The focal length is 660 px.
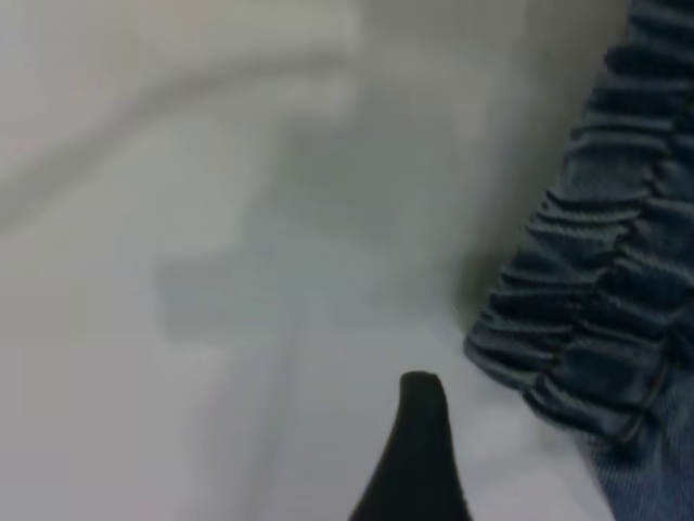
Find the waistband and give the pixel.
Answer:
(586, 294)

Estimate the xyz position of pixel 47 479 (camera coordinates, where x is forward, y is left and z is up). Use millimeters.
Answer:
(151, 69, -47)

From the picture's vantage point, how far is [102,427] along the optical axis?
0.485 ft

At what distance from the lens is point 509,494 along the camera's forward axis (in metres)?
0.157

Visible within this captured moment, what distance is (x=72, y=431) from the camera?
14.8 cm

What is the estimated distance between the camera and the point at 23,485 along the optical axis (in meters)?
0.151

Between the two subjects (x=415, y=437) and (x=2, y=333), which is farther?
(x=2, y=333)

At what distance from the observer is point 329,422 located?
0.151 metres

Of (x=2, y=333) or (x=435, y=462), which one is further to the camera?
(x=2, y=333)

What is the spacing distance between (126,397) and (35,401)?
19mm

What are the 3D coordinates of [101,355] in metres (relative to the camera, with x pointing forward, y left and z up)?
(0.145, 0.055, -0.019)

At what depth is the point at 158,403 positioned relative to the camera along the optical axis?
14.7cm

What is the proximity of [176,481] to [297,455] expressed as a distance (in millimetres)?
28

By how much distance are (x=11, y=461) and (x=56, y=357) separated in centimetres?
2.8

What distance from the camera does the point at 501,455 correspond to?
0.154m

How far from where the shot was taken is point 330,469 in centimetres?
15.4

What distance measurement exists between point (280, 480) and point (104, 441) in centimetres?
4.0

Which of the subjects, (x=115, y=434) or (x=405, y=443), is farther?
(x=115, y=434)
